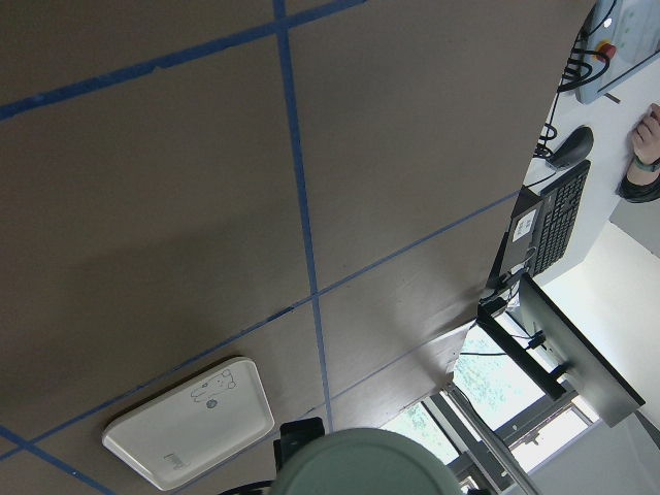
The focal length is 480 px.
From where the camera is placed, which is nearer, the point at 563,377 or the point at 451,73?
the point at 451,73

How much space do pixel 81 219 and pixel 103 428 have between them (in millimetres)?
361

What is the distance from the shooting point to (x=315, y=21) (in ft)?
1.295

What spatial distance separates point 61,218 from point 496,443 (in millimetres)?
1241

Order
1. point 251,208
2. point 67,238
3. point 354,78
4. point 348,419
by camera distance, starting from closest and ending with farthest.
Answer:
point 67,238 < point 354,78 < point 251,208 < point 348,419

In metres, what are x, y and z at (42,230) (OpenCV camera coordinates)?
(-0.237, -0.016, 0.394)

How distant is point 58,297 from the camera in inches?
17.68

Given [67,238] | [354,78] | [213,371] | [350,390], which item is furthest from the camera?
[350,390]

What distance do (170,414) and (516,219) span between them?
735 mm

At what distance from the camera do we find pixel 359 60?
17.50 inches

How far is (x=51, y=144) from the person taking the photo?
35.2cm

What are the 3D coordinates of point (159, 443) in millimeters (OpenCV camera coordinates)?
(-262, 299, 734)

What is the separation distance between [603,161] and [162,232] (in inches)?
44.10

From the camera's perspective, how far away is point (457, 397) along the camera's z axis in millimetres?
1368

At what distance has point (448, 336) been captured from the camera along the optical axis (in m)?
1.107

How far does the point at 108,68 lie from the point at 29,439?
0.473 m

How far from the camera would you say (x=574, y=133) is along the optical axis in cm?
99.3

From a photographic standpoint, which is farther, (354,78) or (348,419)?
(348,419)

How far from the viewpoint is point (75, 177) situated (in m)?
0.379

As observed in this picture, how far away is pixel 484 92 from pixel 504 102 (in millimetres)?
52

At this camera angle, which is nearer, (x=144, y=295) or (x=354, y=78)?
(x=354, y=78)

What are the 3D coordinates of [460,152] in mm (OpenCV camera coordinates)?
(172, -129, 632)

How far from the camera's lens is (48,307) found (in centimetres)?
45.2
